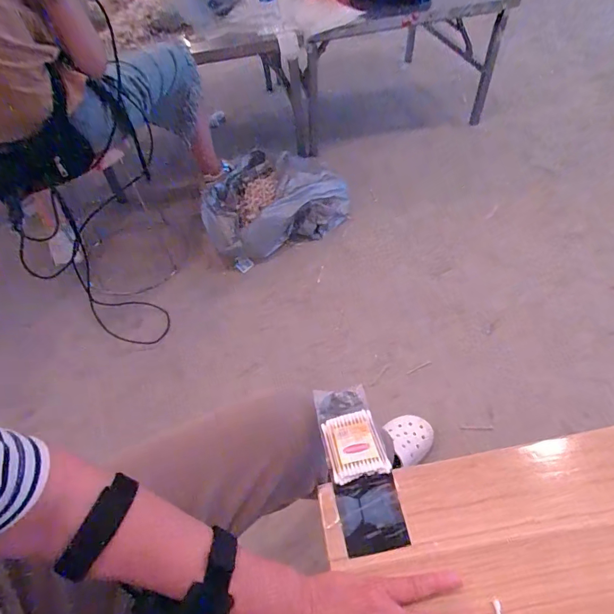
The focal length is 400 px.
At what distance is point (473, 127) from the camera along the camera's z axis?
5.838 ft

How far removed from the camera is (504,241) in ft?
4.378

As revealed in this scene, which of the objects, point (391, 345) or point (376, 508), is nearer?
point (376, 508)

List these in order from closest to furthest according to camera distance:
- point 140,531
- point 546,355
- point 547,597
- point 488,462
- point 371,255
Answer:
1. point 140,531
2. point 547,597
3. point 488,462
4. point 546,355
5. point 371,255

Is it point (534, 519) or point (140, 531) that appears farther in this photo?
point (534, 519)

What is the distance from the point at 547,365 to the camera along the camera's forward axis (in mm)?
1035

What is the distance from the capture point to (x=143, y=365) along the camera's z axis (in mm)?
1108

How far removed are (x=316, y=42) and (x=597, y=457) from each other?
1.481 meters

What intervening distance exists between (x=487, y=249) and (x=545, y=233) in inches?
8.58

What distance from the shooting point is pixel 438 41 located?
165.7cm

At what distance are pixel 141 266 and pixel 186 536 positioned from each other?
1189 millimetres

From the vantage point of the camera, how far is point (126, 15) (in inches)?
52.12

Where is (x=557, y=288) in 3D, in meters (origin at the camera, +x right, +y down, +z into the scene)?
(0.759, -0.056, 1.208)

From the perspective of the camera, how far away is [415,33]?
62.80 inches

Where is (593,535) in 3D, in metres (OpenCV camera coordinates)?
(0.264, 0.210, 0.367)

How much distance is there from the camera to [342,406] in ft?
1.566

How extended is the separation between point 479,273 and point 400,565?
1.065 metres

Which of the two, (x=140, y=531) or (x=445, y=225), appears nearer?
(x=140, y=531)

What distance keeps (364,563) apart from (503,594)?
0.398 feet

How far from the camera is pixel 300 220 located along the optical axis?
132.0 cm

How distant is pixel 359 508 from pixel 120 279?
117.0 cm

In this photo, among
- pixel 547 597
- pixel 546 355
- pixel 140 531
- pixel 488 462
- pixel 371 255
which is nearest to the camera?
pixel 140 531

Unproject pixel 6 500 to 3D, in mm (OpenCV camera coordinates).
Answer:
(-191, 123, 253)
